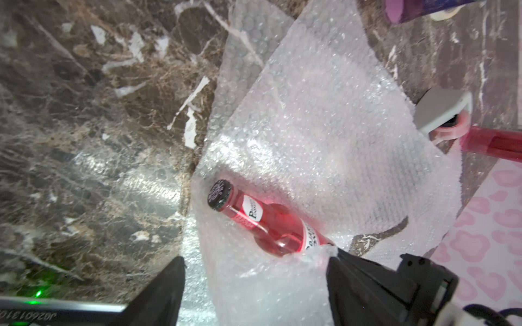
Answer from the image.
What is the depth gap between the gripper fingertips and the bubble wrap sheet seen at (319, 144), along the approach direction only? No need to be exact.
about 0.16 m
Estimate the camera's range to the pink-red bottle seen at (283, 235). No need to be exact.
about 0.20 m
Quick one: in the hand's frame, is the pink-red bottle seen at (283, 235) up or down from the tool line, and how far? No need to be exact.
down by 0.07 m
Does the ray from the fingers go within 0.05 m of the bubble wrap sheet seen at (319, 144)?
nope
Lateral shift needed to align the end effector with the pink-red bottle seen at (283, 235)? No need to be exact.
right by 0.03 m
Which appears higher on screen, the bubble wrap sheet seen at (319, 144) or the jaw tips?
the bubble wrap sheet seen at (319, 144)
